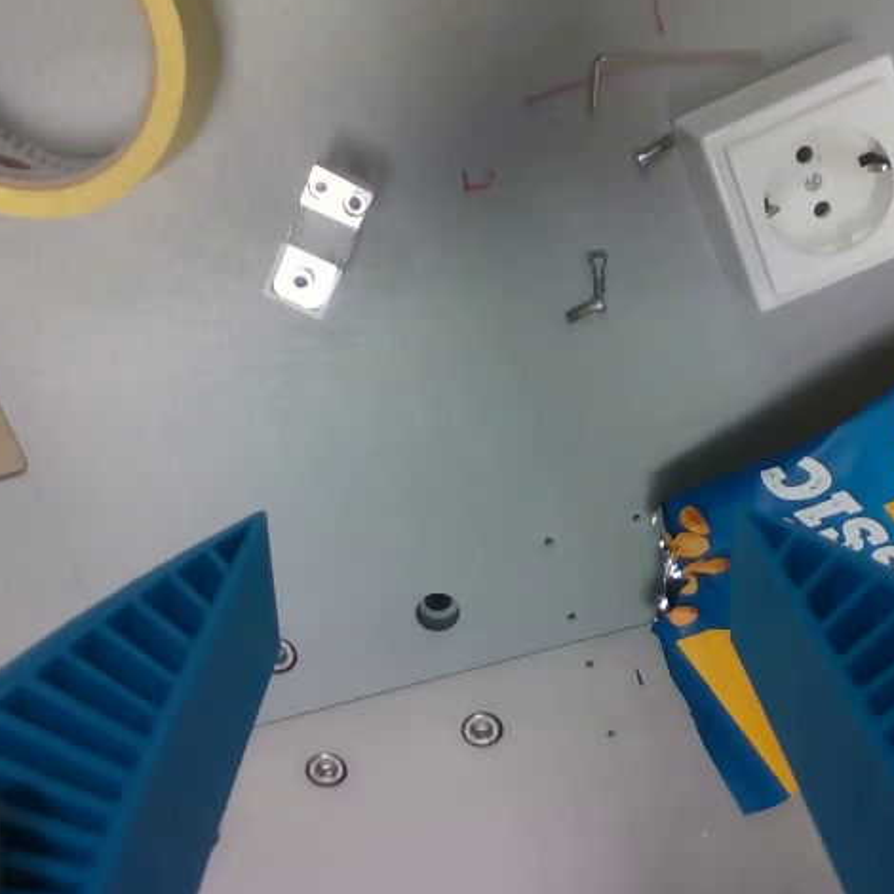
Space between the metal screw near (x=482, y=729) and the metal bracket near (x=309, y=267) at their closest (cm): 19.1
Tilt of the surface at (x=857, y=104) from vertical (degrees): 74
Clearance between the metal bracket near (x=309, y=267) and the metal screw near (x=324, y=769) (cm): 20.4
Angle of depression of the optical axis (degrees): 67
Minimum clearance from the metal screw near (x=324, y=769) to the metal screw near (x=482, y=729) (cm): 5.3
